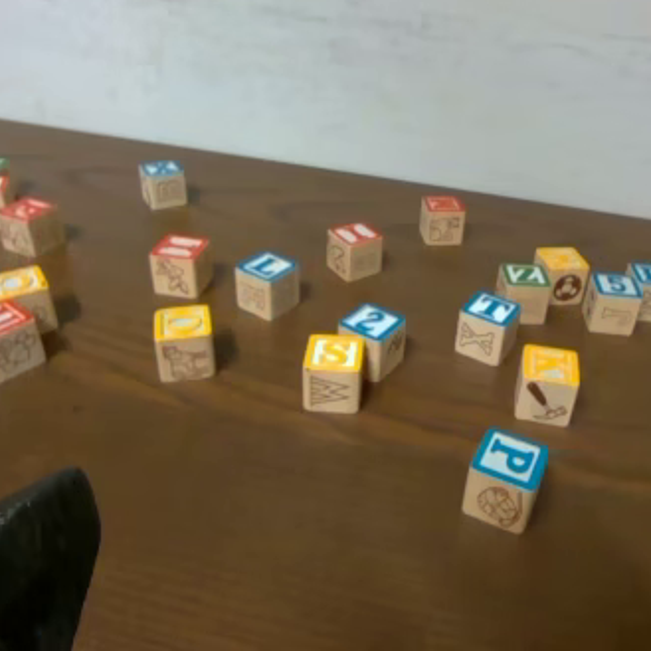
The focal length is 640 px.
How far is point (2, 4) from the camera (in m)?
0.626
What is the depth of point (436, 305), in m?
0.448
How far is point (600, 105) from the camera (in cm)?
55.8
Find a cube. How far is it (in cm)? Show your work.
Pixel: (507, 469)
Edges: (489, 522), (517, 438)
Apparent size = sqrt((517 - 489)^2 + (522 - 438)^2) = 89 px
Actual size: about 4.0 cm
Distance from the camera = focal length * actual size / apparent size = 640 * 4.0 / 89 = 28.8 cm
